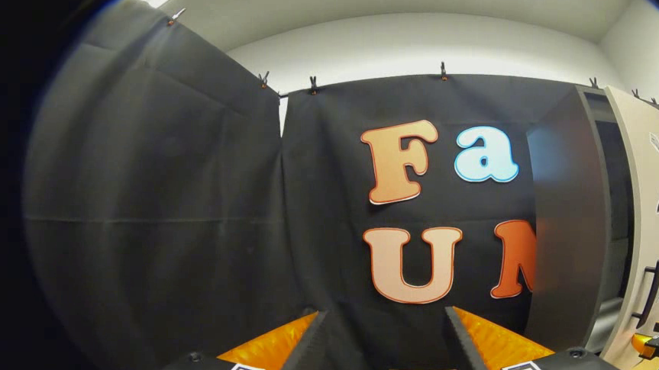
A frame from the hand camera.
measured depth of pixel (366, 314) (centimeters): 80
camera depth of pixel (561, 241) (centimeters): 34
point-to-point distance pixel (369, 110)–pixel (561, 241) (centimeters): 82
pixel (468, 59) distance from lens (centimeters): 112
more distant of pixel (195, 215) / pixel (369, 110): pixel (369, 110)
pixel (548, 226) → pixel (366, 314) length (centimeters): 72
